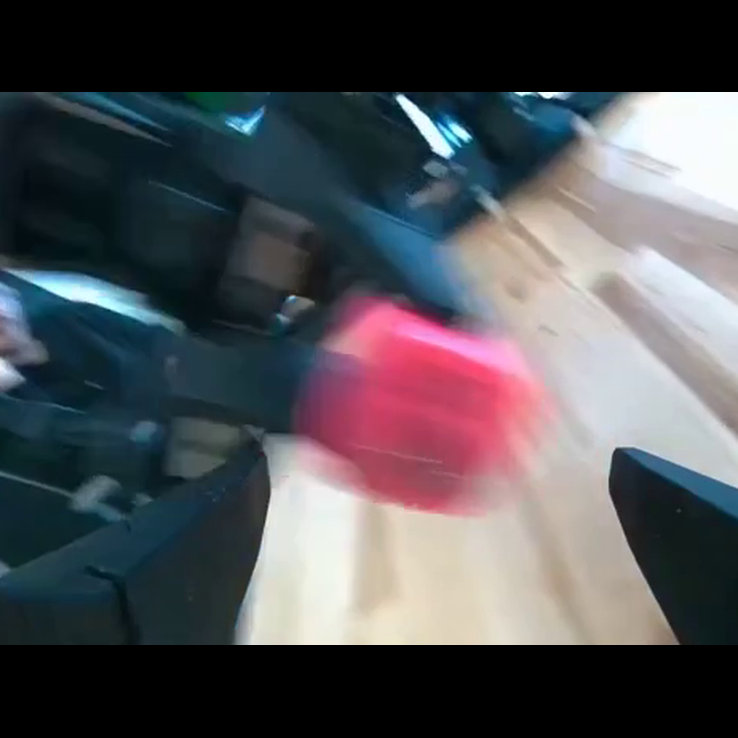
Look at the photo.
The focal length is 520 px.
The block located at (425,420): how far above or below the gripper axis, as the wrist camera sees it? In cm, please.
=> Seen from the wrist camera, the block located at (425,420) sits off the gripper axis vertically, at 1.8 cm up.
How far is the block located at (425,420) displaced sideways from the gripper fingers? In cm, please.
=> The lateral move that lines the hand up with the block located at (425,420) is 0.6 cm to the left.
